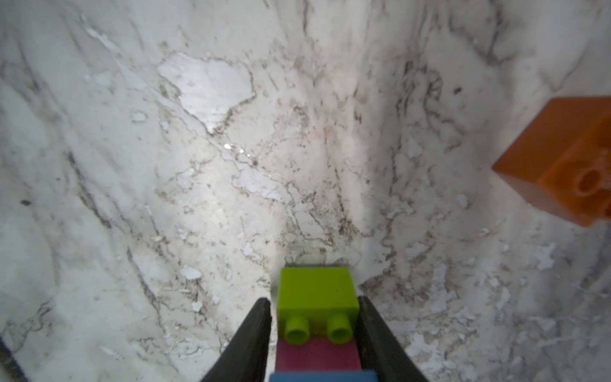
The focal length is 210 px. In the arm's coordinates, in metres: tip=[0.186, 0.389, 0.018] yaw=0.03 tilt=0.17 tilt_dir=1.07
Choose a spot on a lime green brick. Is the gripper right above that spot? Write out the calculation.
Lime green brick: pixel (317, 296)
Where the gripper would land: (308, 312)
Gap right in the picture ≈ 0.002 m
Gap up in the picture ≈ 0.014 m
Picture right, in the arm's axes = (cos(yaw), sin(yaw)) = (cos(0.03), sin(0.03)) = (1.000, 0.030)
Picture up, in the arm's axes = (-sin(yaw), cos(yaw)) = (-0.030, 1.000)
Move = gap right · picture right + gap up · picture up = 0.002 · (1.000, 0.030) + 0.014 · (-0.030, 1.000) = (0.002, 0.014) m
New position = tip + move = (0.186, 0.389) + (0.002, 0.014) = (0.188, 0.403) m
Distance to move = √(0.002² + 0.014²) = 0.014 m
Lined up (within 0.02 m)? 0.014 < 0.02, so yes
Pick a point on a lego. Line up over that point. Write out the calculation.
Lego: pixel (554, 165)
Where the gripper would land: (308, 312)
Gap right in the picture ≈ 0.080 m
Gap up in the picture ≈ 0.064 m
Picture right, in the arm's axes = (cos(yaw), sin(yaw)) = (cos(0.03), sin(0.03)) = (1.000, 0.030)
Picture up, in the arm's axes = (-sin(yaw), cos(yaw)) = (-0.030, 1.000)
Move = gap right · picture right + gap up · picture up = 0.080 · (1.000, 0.030) + 0.064 · (-0.030, 1.000) = (0.078, 0.066) m
New position = tip + move = (0.186, 0.389) + (0.078, 0.066) = (0.264, 0.455) m
Distance to move = √(0.078² + 0.066²) = 0.102 m
Lined up before moving (within 0.02 m)? 0.102 ≥ 0.02, so no
